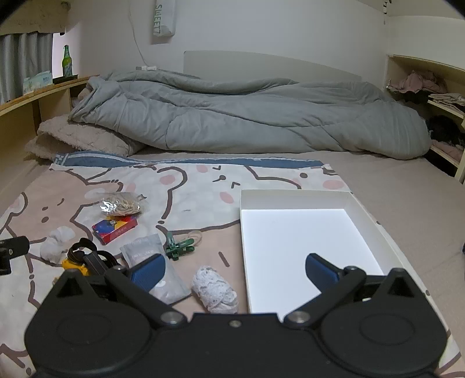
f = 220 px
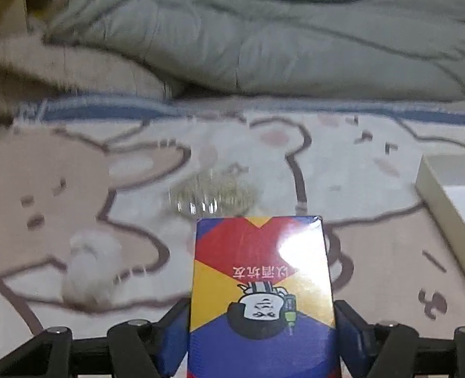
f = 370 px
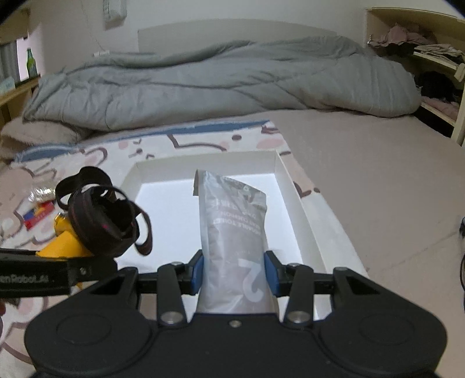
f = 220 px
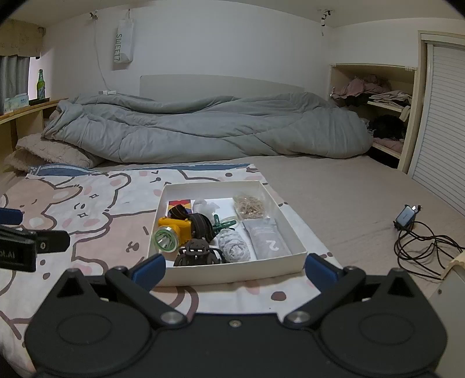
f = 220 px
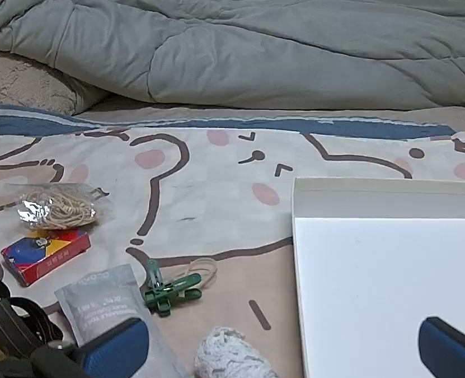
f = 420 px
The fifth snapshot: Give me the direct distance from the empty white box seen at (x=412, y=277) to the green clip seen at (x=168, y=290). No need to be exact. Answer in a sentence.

The estimated distance from the green clip seen at (x=168, y=290) to the empty white box seen at (x=412, y=277) is 9 inches.

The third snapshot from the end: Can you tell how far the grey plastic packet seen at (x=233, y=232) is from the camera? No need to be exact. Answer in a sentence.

Seen from the camera, the grey plastic packet seen at (x=233, y=232) lies at a depth of 5 inches.

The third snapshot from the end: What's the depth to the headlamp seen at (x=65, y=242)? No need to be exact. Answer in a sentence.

Relative to the camera, the headlamp seen at (x=65, y=242) sits at a depth of 5 inches.

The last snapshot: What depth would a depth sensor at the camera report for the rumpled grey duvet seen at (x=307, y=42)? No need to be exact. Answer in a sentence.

The rumpled grey duvet seen at (x=307, y=42) appears at a camera distance of 30 inches.

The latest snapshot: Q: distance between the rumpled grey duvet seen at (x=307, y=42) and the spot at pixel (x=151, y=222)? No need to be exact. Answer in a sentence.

The vector from the rumpled grey duvet seen at (x=307, y=42) to the spot at pixel (x=151, y=222) has a length of 20 inches.

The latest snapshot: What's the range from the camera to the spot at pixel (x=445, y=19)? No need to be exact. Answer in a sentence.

The spot at pixel (x=445, y=19) has a depth from the camera of 31 inches.

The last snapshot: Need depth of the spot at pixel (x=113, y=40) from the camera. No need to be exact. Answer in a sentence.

From where the picture was taken, the spot at pixel (x=113, y=40) is about 29 inches away.

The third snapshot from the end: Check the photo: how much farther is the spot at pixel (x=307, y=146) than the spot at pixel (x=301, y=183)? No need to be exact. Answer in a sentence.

Depth-wise, the spot at pixel (x=307, y=146) exceeds the spot at pixel (x=301, y=183) by 7 inches.

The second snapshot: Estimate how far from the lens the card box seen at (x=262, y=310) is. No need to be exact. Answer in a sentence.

The card box seen at (x=262, y=310) has a depth from the camera of 5 inches.

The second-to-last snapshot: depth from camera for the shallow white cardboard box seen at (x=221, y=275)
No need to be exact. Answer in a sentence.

In camera coordinates, the shallow white cardboard box seen at (x=221, y=275) has a depth of 13 inches.

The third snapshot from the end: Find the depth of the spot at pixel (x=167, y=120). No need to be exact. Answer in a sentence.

Looking through the camera, the spot at pixel (x=167, y=120) is about 26 inches away.

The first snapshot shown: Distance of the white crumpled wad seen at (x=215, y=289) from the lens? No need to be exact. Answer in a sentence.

Measured from the camera, the white crumpled wad seen at (x=215, y=289) is 11 inches away.

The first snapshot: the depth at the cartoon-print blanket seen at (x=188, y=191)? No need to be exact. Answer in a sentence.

From the lens, the cartoon-print blanket seen at (x=188, y=191) is about 21 inches away.

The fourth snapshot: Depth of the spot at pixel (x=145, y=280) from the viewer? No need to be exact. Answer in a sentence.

Measured from the camera, the spot at pixel (x=145, y=280) is 4 inches away.

